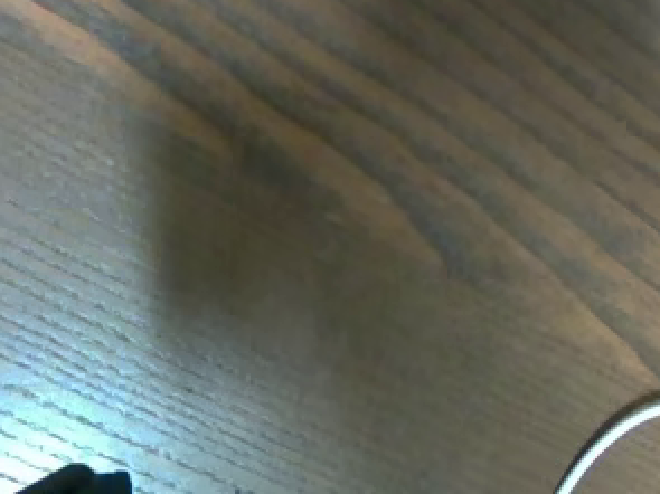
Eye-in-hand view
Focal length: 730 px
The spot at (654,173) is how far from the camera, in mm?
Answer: 202 mm
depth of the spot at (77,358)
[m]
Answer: 0.184 m
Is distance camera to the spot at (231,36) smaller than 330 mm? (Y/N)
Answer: Y
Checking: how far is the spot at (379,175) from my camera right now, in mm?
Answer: 192 mm
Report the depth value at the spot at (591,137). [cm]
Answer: 19.9 cm
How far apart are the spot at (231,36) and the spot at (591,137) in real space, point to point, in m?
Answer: 0.101 m
